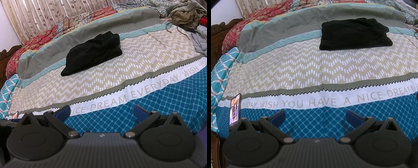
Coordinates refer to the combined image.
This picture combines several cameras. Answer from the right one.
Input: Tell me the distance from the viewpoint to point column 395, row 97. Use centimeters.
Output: about 15.6 cm
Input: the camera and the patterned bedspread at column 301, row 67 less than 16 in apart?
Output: yes
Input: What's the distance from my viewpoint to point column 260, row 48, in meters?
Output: about 0.510 m
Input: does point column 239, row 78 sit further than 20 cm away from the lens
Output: yes
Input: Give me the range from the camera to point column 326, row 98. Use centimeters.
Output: about 20.5 cm
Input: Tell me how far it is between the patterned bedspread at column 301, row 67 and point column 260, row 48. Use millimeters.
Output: about 444 mm
